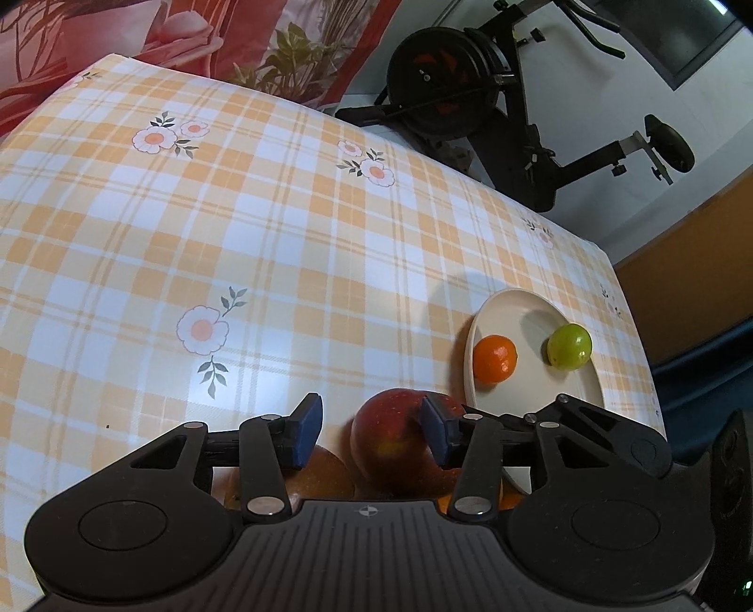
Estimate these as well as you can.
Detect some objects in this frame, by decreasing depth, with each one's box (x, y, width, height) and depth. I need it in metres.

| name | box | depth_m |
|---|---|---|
| black exercise bike | [335, 0, 360, 212] | 1.052 |
| white plate | [464, 288, 140, 205] | 0.314 |
| green lime | [547, 323, 46, 47] | 0.287 |
| orange fruit | [473, 335, 45, 50] | 0.240 |
| red apple | [350, 388, 115, 109] | 0.148 |

